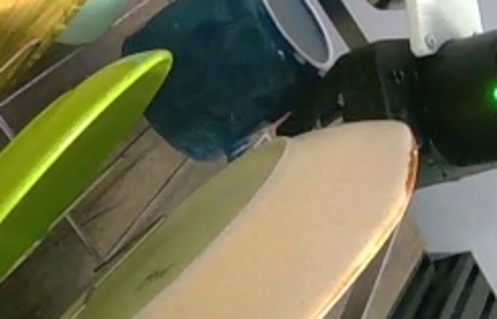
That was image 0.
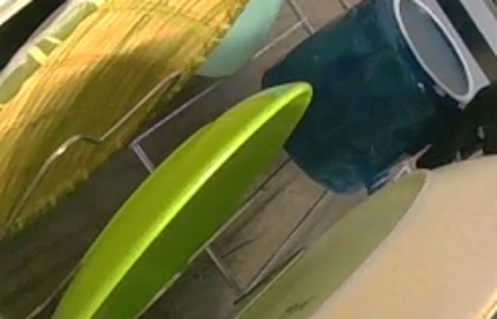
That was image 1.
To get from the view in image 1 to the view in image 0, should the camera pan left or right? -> Right
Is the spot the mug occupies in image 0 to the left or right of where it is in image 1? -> Left
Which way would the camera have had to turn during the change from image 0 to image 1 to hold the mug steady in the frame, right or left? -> Right
